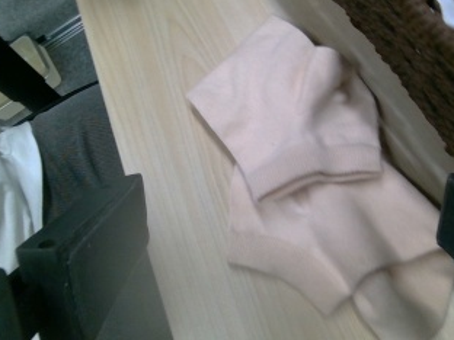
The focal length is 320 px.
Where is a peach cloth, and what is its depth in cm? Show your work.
Position in the image: (336, 234)
Endpoints: (230, 246), (382, 159)
Apparent size = sqrt((382 - 230)^2 + (246 - 159)^2) = 175 px
Actual size ≈ 9.6 cm
Depth = focal length * actual size / apparent size = 320 * 9.6 / 175 = 17.6 cm
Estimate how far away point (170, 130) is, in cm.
21.6
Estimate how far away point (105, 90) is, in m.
0.24
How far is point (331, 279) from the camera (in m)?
0.16
